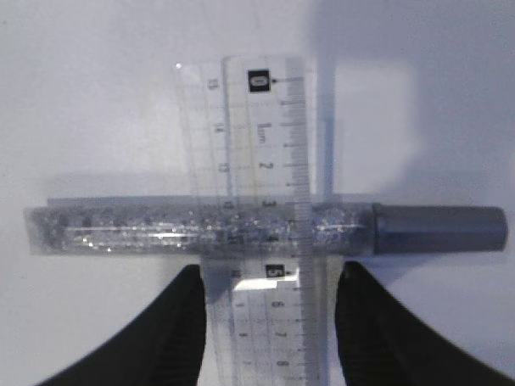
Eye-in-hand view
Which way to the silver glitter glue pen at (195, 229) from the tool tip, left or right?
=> Left for the silver glitter glue pen at (195, 229).
